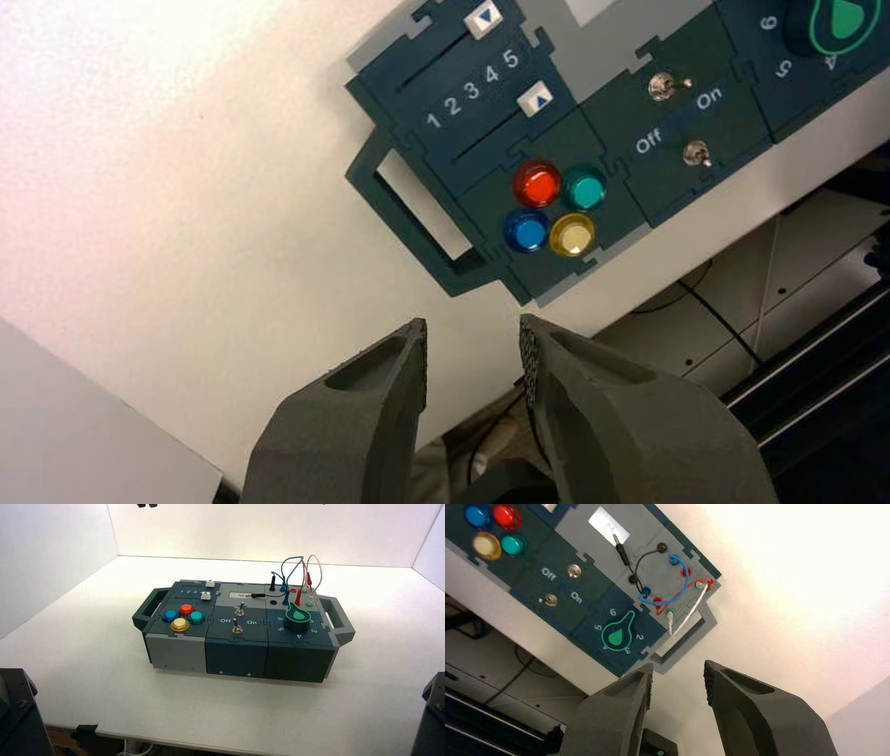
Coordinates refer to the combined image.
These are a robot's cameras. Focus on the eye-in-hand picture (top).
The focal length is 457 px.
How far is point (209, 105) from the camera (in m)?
0.351
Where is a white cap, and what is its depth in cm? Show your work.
Location: (536, 99)
Endpoints: (522, 109), (548, 88)
Size in pixels = √((548 - 522)² + (109 - 88)²) = 33 px
Physical size ≈ 2.0 cm
Depth = focal length · physical size / size in pixels = 457 · 2.0 / 33 = 27.7 cm
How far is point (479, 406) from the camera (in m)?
0.491
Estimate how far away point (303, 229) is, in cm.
39.7
